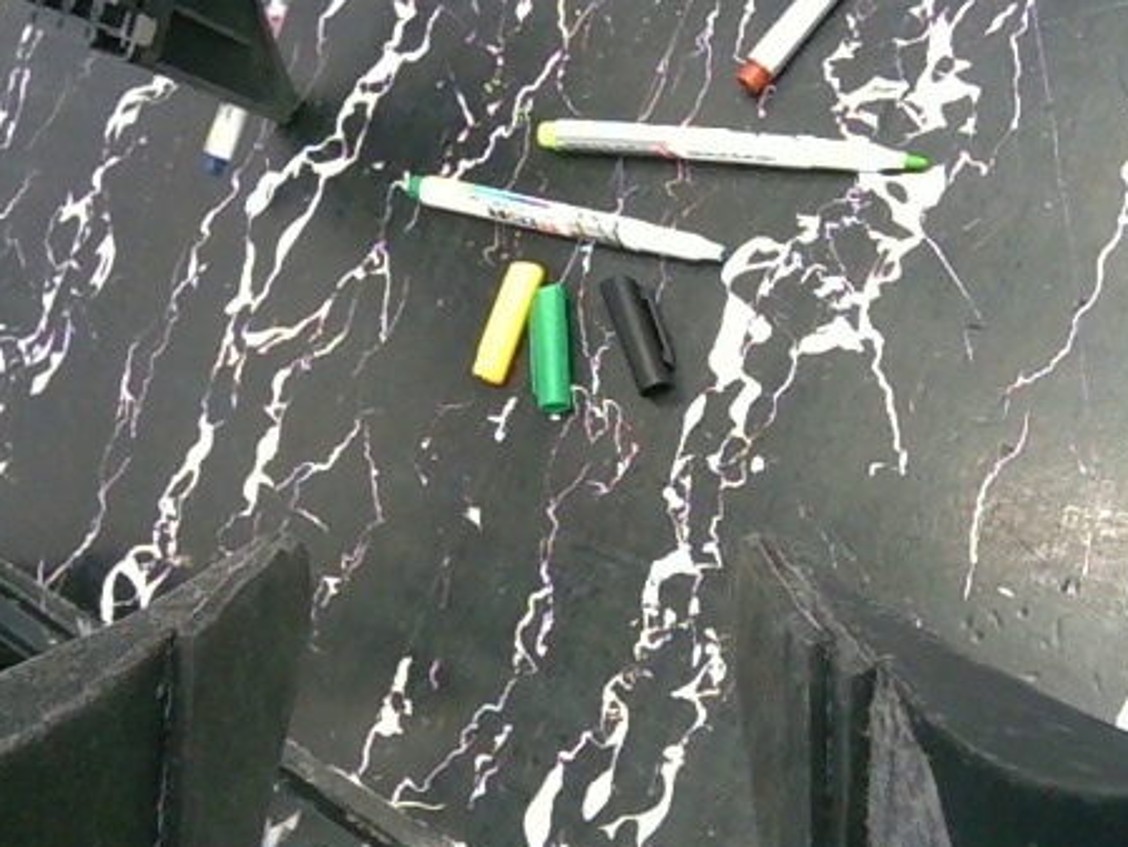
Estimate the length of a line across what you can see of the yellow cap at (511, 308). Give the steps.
True size ≈ 4.3 cm
Opposite edges: (486, 379), (529, 261)
Size in pixels = √((529 − 486)² + (379 − 261)²) = 126 px
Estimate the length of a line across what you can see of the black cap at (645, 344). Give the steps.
True size ≈ 4.1 cm
Opposite edges: (617, 278), (665, 392)
Size in pixels = √((665 − 617)² + (392 − 278)²) = 124 px
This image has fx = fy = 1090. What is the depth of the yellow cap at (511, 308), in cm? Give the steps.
Distance from the camera = focal length × true size ÷ size in pixels = 1090 × 4.3 ÷ 126 = 37.2 cm
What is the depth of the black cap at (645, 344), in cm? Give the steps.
Distance from the camera = focal length × true size ÷ size in pixels = 1090 × 4.1 ÷ 124 = 36.0 cm
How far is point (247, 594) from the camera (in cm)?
12.3
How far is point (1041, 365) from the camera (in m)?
0.304
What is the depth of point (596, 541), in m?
0.347
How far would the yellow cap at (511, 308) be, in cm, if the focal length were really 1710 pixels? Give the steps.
Distance from the camera = focal length × true size ÷ size in pixels = 1710 × 4.3 ÷ 126 = 58.4 cm
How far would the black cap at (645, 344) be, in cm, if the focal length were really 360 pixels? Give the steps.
Distance from the camera = focal length × true size ÷ size in pixels = 360 × 4.1 ÷ 124 = 11.9 cm
